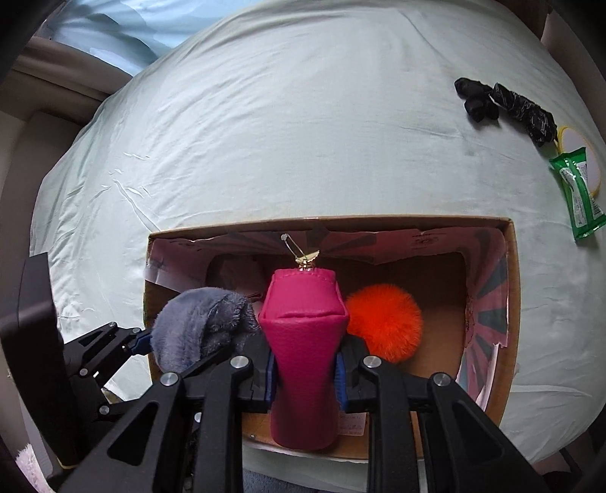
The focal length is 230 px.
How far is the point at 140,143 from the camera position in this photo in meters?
0.379

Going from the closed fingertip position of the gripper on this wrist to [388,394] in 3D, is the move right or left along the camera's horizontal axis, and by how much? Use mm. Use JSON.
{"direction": "right", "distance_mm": 26}

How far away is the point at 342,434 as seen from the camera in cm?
13.5

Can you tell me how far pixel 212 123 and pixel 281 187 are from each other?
185 mm

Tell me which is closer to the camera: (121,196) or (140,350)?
(140,350)

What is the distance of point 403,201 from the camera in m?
0.212

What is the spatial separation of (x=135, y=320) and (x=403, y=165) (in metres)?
0.479

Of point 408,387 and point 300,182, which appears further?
point 300,182

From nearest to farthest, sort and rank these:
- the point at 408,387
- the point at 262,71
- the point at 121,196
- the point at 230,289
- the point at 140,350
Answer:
the point at 408,387 < the point at 140,350 < the point at 230,289 < the point at 262,71 < the point at 121,196

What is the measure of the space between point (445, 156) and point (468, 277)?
12.9cm

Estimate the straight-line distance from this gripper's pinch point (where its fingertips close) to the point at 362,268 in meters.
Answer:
0.106

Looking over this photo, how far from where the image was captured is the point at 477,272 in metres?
0.154

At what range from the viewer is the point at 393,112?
218 mm

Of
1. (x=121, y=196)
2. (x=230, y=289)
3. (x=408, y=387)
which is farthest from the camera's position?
(x=121, y=196)

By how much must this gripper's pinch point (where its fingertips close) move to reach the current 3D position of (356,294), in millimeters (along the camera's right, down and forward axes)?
(42, -8, 48)

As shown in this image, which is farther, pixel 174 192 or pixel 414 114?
pixel 174 192

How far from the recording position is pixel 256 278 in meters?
0.241

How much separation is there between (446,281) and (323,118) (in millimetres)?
230

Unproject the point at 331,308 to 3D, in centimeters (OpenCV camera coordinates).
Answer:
(1.2, 2.0, 8.9)

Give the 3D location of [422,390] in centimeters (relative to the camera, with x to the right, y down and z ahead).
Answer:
(4.4, 4.8, 6.5)

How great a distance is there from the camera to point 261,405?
64 millimetres

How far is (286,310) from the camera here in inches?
3.42

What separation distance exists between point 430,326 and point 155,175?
1.531ft

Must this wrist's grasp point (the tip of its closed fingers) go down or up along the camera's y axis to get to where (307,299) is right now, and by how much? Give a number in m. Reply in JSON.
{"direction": "up", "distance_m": 0.020}

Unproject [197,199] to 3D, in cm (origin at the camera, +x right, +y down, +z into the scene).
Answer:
(-14.8, -8.2, 29.6)

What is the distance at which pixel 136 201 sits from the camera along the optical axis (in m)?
0.352

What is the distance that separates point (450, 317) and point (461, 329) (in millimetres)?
18
